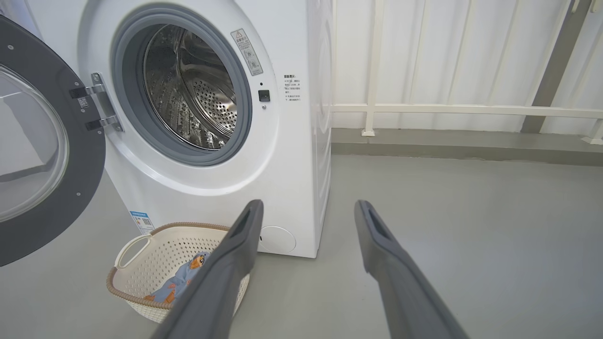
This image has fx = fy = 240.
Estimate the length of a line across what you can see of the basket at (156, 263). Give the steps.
True span ≈ 21.5 cm
Edges: (128, 303), (187, 222)
Span in pixels = √((187 − 128)² + (303 − 222)²) = 100 px
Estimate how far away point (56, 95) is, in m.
0.413
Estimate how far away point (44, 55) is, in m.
0.395
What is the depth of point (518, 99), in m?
1.028
